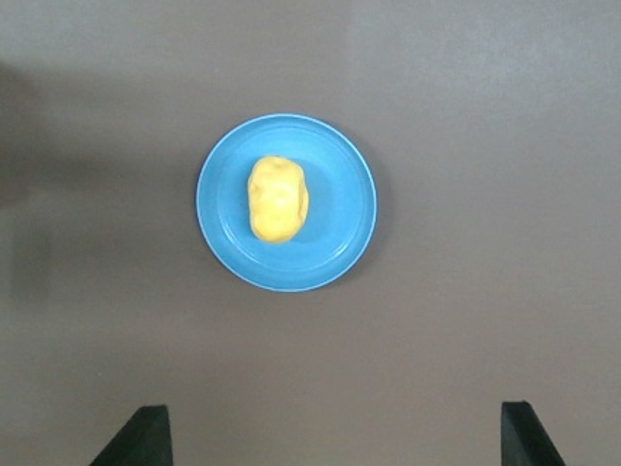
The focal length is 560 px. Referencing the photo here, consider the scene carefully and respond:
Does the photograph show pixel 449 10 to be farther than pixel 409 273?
No

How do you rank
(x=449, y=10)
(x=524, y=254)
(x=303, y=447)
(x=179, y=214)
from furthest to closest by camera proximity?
(x=303, y=447) → (x=179, y=214) → (x=524, y=254) → (x=449, y=10)

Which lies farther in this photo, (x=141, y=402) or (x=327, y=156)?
(x=141, y=402)

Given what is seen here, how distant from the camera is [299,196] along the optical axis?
23.78 inches

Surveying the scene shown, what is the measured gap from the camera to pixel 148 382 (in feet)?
2.386

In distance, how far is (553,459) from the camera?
11.5 cm

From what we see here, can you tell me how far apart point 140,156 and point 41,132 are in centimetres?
11.6

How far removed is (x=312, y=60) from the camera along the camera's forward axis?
0.608 m

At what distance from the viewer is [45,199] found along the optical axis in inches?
27.07

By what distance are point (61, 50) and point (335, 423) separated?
1.768ft

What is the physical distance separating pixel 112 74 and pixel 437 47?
0.360 m

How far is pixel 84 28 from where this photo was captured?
2.080ft

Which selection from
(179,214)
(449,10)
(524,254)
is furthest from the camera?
(179,214)

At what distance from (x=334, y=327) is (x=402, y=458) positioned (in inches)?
7.61

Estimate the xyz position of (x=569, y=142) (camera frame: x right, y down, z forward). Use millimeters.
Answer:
(286, -99, 590)

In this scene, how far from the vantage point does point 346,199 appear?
2.068ft

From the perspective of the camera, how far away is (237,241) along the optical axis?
25.92 inches

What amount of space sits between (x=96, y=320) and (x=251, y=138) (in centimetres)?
29.9

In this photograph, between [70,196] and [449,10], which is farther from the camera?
[70,196]

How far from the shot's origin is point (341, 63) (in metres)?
0.604

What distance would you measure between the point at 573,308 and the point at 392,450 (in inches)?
11.22

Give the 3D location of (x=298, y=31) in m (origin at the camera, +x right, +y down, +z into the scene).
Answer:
(-0.013, -0.218, 0.603)

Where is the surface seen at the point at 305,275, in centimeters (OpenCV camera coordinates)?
(-0.4, 4.8, 65.3)
